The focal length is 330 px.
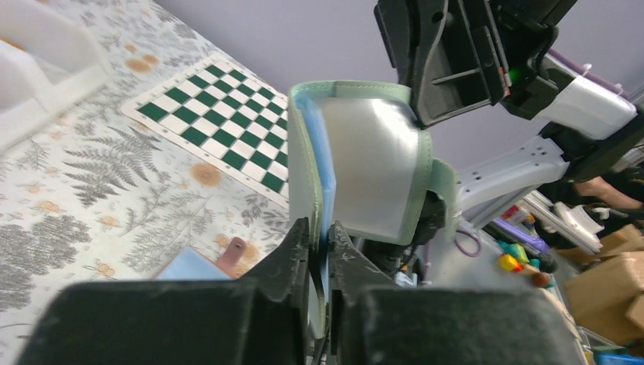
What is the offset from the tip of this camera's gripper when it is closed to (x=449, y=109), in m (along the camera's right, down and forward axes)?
(0.080, -0.066, 0.052)

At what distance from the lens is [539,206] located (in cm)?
121.4

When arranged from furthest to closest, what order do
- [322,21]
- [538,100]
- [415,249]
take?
[322,21], [415,249], [538,100]

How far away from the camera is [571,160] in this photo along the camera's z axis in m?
0.474

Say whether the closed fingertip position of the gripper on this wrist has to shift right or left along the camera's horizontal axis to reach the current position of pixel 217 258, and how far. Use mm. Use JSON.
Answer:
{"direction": "left", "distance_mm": 132}

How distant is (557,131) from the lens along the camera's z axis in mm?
491

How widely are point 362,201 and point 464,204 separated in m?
0.361

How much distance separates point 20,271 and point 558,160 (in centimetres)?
66.2

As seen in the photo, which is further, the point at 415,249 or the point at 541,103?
the point at 415,249

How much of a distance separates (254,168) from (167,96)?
0.649 feet

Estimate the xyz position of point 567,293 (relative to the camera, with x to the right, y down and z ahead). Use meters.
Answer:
(2.139, 0.944, 2.829)

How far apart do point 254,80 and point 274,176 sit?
0.303 metres

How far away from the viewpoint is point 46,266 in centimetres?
31.2

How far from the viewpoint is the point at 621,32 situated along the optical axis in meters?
0.589

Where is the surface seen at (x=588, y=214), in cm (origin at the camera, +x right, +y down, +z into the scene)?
(99.9, 10.8, 121.5)

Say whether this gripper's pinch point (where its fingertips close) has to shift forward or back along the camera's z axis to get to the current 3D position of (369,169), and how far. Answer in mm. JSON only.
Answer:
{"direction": "forward", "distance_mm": 37}

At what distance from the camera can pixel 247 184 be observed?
526 millimetres

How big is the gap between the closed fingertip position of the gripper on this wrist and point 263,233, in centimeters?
34.4

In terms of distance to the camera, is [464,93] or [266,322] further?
[464,93]

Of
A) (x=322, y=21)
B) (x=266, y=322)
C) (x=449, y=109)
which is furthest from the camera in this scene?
(x=322, y=21)

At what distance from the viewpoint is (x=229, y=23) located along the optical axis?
0.773 metres

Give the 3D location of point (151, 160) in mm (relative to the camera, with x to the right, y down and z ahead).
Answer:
(-244, -37, 460)

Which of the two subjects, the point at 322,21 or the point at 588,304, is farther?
the point at 588,304

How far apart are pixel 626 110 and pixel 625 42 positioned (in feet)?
0.982

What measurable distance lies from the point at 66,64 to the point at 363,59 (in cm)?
54.7

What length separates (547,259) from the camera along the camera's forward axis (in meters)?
0.873

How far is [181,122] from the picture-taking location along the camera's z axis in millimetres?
543
